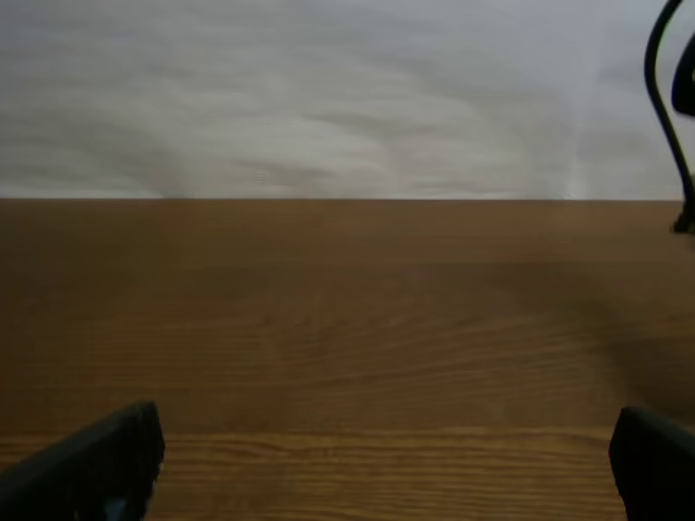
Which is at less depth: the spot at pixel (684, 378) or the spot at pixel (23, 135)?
the spot at pixel (684, 378)

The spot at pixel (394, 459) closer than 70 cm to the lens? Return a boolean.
true

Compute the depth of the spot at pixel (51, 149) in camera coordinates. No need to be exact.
roughly 63 cm

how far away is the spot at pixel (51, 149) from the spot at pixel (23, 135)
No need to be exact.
roughly 3 cm

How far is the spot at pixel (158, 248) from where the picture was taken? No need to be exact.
roughly 53 cm

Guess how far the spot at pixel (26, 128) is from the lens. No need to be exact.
roughly 61 cm

